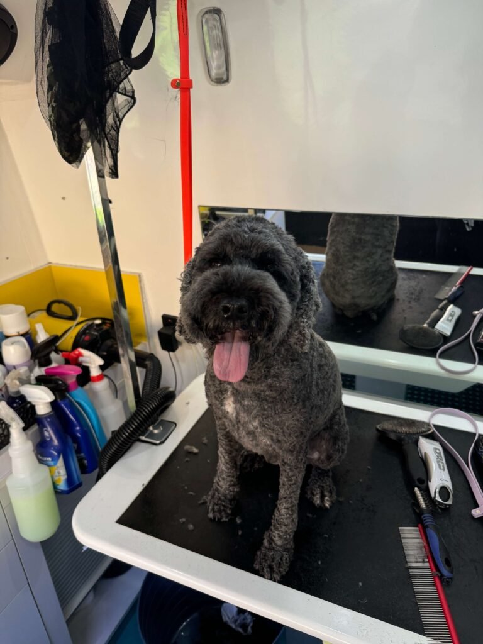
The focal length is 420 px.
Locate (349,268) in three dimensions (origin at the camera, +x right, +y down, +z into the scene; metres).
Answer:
(0.34, -0.17, 1.31)

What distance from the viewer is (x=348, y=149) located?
1.08 meters

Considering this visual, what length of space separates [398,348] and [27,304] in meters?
1.33

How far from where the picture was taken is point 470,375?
1.19 m

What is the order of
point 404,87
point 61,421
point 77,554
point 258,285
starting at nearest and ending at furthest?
1. point 258,285
2. point 404,87
3. point 61,421
4. point 77,554

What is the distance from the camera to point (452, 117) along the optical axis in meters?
0.96

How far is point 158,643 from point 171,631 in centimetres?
8

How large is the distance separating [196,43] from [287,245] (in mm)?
683

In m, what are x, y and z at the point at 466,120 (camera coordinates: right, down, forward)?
(0.51, -0.46, 0.96)

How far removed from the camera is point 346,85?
3.31ft

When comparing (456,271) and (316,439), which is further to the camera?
(456,271)

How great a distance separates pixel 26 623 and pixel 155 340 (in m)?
0.94

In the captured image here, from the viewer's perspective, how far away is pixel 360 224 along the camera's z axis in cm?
117

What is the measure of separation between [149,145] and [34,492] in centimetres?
101

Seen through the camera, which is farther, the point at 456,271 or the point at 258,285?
the point at 456,271

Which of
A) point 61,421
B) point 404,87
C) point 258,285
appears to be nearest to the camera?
point 258,285

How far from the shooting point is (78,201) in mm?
1498

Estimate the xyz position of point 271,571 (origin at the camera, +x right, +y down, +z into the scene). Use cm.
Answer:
(6, 48, 81)

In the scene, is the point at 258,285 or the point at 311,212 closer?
the point at 258,285

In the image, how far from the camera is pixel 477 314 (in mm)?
1285

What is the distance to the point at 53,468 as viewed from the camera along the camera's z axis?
1.11 metres

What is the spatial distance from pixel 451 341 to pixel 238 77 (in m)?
0.96

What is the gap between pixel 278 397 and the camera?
0.81 metres
